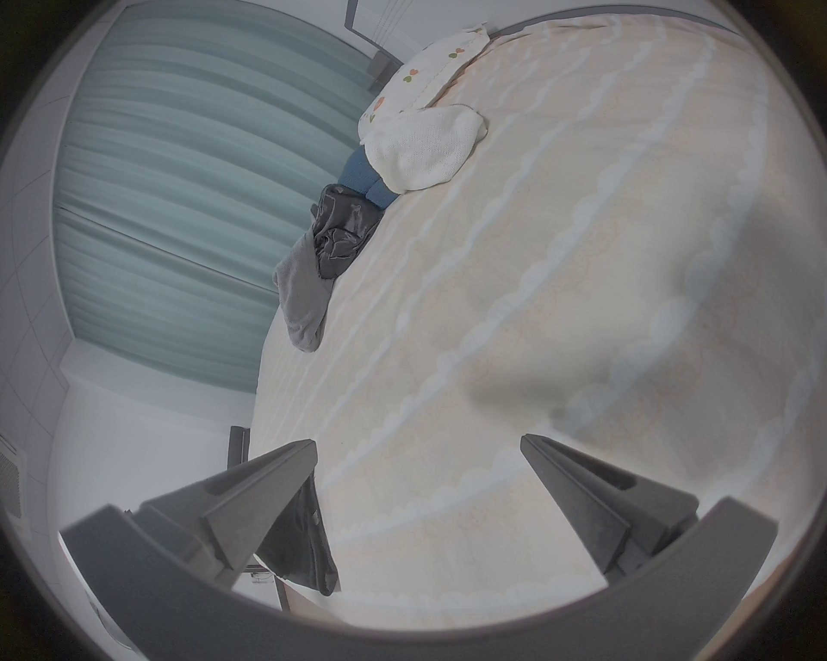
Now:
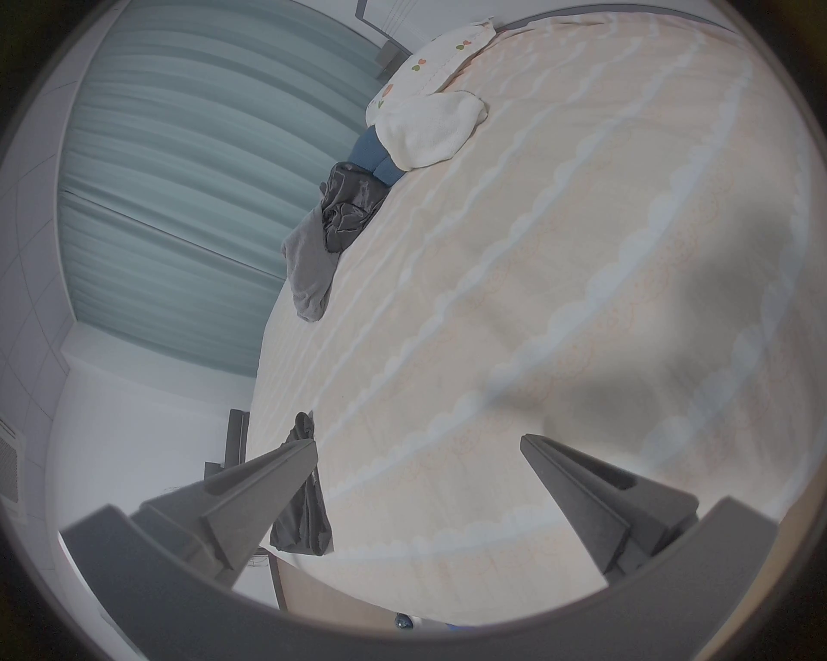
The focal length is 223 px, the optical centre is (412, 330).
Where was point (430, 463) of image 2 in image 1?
[434, 531]
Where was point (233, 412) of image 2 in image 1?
[234, 429]
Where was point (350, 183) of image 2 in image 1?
[341, 207]
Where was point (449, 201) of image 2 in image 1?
[448, 235]
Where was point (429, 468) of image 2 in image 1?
[434, 536]
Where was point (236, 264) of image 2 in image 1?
[234, 281]
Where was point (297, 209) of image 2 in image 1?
[294, 227]
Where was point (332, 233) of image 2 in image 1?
[325, 259]
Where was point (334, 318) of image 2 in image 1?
[330, 353]
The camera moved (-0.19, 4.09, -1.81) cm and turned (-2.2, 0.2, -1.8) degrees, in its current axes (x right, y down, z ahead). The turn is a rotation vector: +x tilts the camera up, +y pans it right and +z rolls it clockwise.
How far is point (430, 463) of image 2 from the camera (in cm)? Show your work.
In image 1: (434, 531)
Lens distortion: too large to triangulate
Estimated depth ≈ 14.8 cm
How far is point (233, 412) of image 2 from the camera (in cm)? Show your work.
In image 1: (234, 429)
Lens distortion: too large to triangulate
Estimated depth ≈ 202.5 cm
